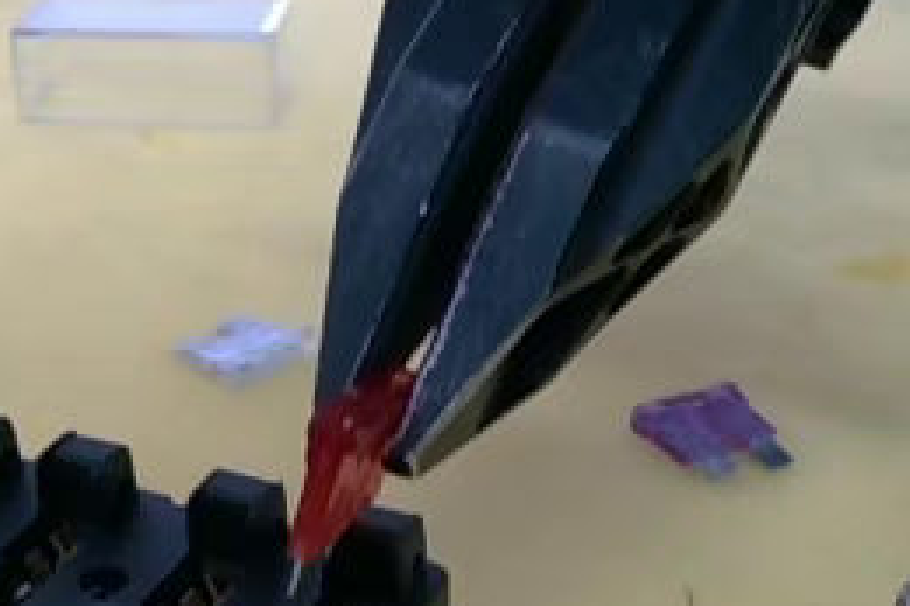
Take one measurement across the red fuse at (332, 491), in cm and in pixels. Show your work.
Actual size ≈ 1.9 cm
Edge pixels: (306, 567), (373, 378)
Apparent size = √((373 − 306)² + (567 − 378)²) = 201 px
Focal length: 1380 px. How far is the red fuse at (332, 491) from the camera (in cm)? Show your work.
Depth = focal length × actual size ÷ apparent size = 1380 × 1.9 ÷ 201 = 13.0 cm
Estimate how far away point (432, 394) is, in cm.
12.2
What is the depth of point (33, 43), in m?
0.351
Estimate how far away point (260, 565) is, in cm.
14.0
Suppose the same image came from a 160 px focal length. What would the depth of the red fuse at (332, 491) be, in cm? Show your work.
Depth = focal length × actual size ÷ apparent size = 160 × 1.9 ÷ 201 = 1.5 cm
